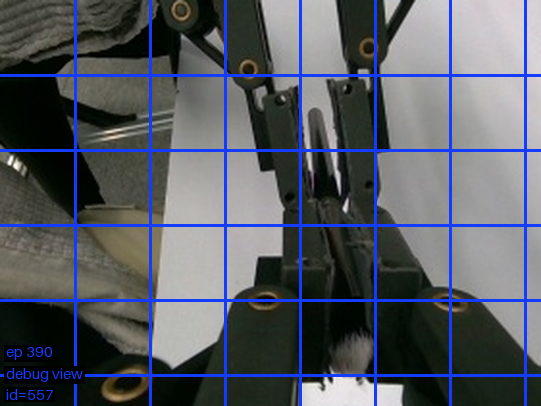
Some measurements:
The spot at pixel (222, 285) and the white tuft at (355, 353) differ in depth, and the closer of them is the white tuft at (355, 353).
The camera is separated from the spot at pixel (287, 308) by 0.070 metres.
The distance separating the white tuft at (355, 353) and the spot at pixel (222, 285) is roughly 0.148 metres.
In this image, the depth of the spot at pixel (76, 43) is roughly 0.252 metres.
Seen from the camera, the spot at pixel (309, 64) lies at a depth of 0.299 metres.
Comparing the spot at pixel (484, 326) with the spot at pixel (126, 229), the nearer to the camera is the spot at pixel (484, 326).
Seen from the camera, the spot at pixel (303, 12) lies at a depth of 0.336 metres.
